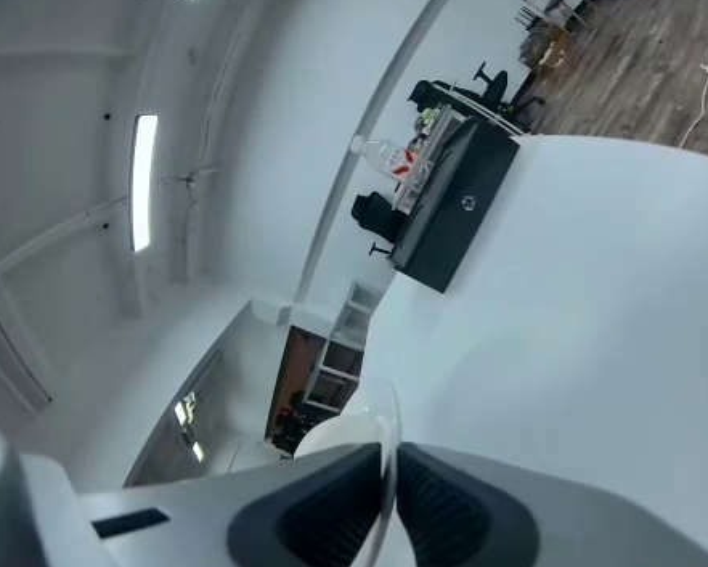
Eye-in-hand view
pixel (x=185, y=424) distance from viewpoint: 3.6 m
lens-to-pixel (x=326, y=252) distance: 3.4 m
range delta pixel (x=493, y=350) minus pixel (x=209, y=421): -5.0 m
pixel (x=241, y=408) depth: 5.2 m
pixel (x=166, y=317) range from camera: 2.7 m
